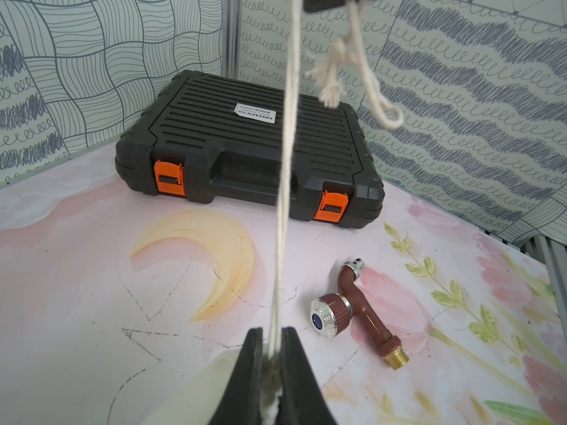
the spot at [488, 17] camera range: 36 cm
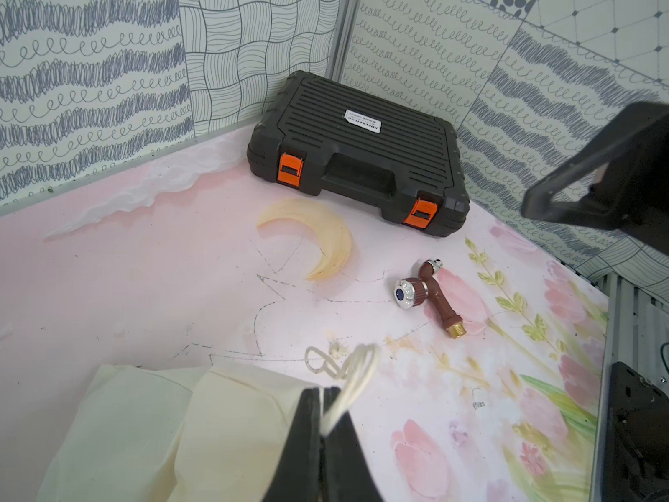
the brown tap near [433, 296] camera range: 41 cm
